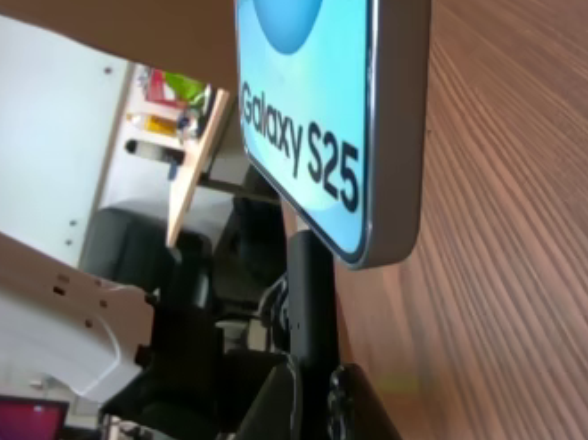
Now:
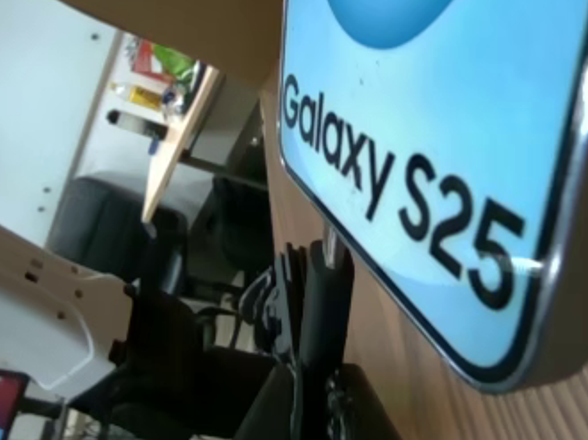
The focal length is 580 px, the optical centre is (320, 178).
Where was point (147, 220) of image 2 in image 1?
[171, 244]
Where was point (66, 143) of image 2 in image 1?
[88, 176]
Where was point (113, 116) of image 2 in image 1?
[130, 146]
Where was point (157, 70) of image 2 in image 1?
[170, 97]
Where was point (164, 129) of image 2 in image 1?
[182, 154]
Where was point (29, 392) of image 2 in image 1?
[68, 420]
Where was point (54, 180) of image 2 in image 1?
[79, 213]
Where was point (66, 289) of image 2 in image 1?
[92, 300]
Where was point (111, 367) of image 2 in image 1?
[138, 370]
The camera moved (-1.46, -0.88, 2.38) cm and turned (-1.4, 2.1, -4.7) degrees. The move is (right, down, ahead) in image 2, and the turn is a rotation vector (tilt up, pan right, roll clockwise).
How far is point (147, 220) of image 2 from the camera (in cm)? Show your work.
Same point in image 1: (171, 244)
Lens distortion: small
Corrected for the turn = (171, 244) rotated by (1.4, -2.1, 4.7) degrees = (144, 217)
Parallax in x = 144 - 147 = -3 px, too small to triangulate
Estimated depth ≈ 246.3 cm
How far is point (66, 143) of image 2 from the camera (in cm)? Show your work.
Same point in image 1: (88, 176)
Lens distortion: small
Corrected for the turn = (88, 176) rotated by (1.4, -2.1, 4.7) degrees = (64, 141)
Parallax in x = 64 - 66 = -2 px, too small to triangulate
Estimated depth ≈ 264.3 cm
